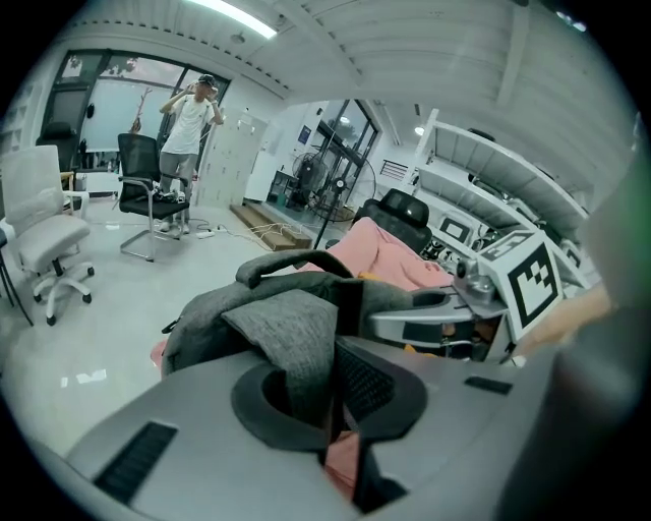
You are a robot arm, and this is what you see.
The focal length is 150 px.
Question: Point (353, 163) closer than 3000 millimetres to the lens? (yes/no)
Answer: No.

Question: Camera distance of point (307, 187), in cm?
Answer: That's 429.4 centimetres.

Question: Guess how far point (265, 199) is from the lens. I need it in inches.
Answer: 132.0 inches, roughly.

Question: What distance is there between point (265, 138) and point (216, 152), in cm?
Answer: Close to 133.2 centimetres.

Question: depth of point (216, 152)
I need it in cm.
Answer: Point (216, 152) sits about 206.8 centimetres away.

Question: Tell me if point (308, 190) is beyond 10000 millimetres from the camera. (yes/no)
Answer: No.

